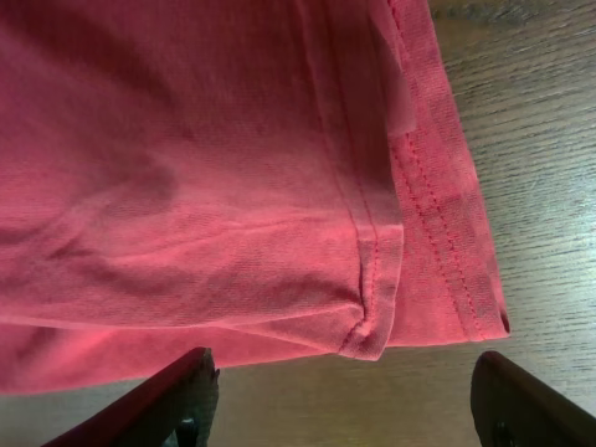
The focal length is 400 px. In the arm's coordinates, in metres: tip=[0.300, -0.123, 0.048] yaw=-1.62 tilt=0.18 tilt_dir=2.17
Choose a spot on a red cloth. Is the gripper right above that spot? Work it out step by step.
Red cloth: pixel (216, 199)
Where the gripper would land: (364, 255)
Gap right in the picture ≈ -0.045 m
Gap up in the picture ≈ 0.022 m
Picture right, in the arm's axes = (cos(yaw), sin(yaw)) = (cos(-1.62), sin(-1.62)) = (-0.049, -0.999)
Picture up, in the arm's axes = (-sin(yaw), cos(yaw)) = (0.999, -0.049)
Move = gap right * picture right + gap up * picture up = -0.045 * (-0.049, -0.999) + 0.022 * (0.999, -0.049) = (0.024, 0.044) m
Target = tip + move = (0.300, -0.123) + (0.024, 0.044) = (0.324, -0.079) m
Distance to move = sqrt(0.024^2 + 0.044^2) = 0.050 m
Lined up (within 0.02 m)? 0.050 >= 0.02, so no
